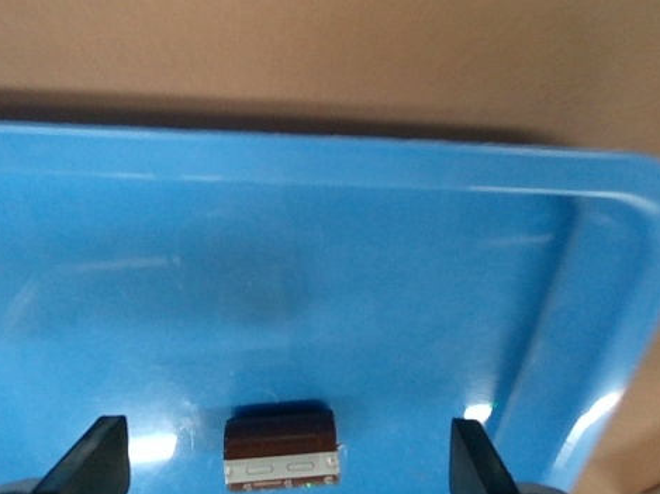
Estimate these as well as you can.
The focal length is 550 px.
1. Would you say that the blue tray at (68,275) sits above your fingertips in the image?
Yes
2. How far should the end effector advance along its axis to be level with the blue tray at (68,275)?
1.3 in
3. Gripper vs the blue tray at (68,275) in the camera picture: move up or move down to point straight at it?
Up
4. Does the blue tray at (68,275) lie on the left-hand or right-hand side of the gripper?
Left
